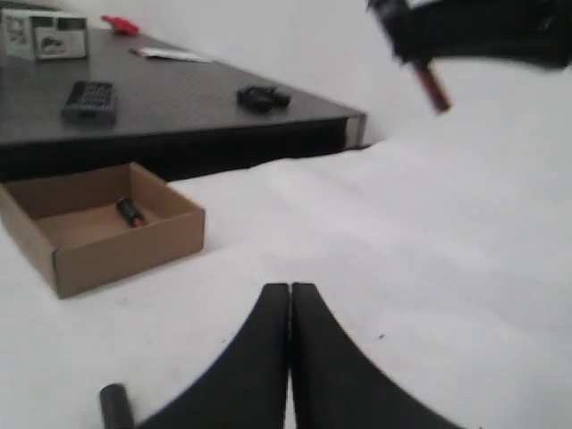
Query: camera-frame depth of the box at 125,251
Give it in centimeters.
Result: Approx. 40.0 centimeters.
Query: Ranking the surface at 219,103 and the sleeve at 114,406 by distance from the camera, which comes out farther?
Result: The surface at 219,103.
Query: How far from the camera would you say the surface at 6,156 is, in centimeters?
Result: Approx. 51.4 centimeters.
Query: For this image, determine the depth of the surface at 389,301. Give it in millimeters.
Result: Approx. 435 millimeters.
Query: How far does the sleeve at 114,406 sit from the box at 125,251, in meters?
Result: Approx. 0.153 meters.
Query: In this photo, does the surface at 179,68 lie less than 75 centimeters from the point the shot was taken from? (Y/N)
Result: N.
